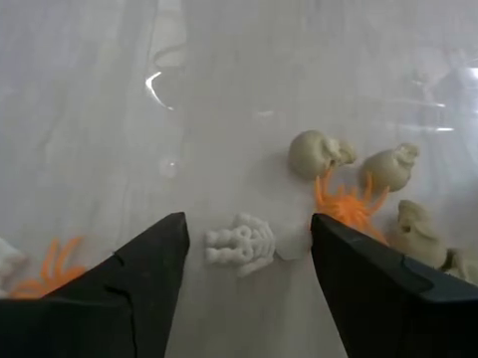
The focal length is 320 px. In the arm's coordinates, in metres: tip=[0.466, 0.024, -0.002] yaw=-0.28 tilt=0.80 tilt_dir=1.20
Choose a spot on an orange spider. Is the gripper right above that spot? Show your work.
Orange spider: pixel (32, 288)
Where the gripper would land: (256, 232)
Error right in the image: about -0.066 m
Error up in the image: about -0.020 m
Image right, in the arm's axes = (cos(yaw), sin(yaw)) = (cos(-0.28), sin(-0.28)) = (0.961, -0.276)
Image up, in the arm's axes = (-sin(yaw), cos(yaw)) = (0.276, 0.961)
Move = error right * image right + error up * image up = -0.066 * (0.961, -0.276) + (-0.020) * (0.276, 0.961) = (-0.069, -0.001) m
Goal = tip + move = (0.466, 0.024) + (-0.069, -0.001) = (0.397, 0.023) m
Distance to move = sqrt((-0.069)^2 + (-0.001)^2) = 0.069 m
Lined up (within 0.02 m)? 0.069 >= 0.02, so no
